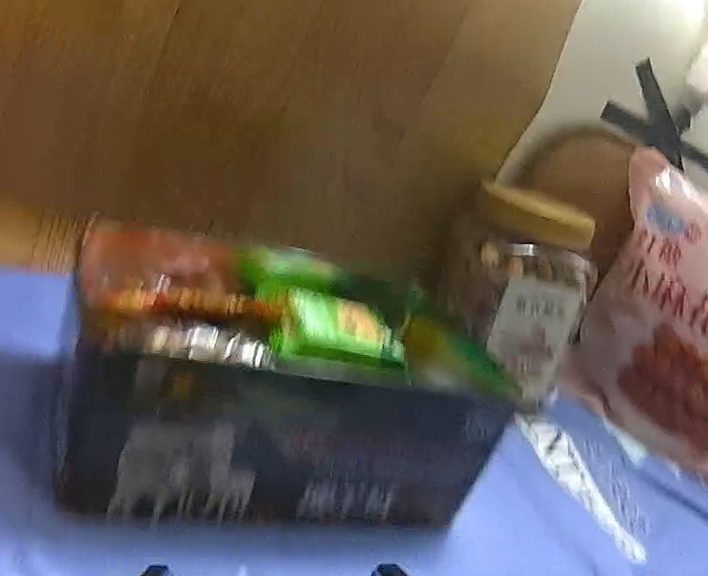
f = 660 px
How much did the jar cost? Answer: I can't tell the jar's price from the photo.
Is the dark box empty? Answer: No, it has several colorful packages in it.
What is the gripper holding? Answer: Nothing, as far as can be seen
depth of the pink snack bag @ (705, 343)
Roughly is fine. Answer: It's roughly 482 mm from the lens.
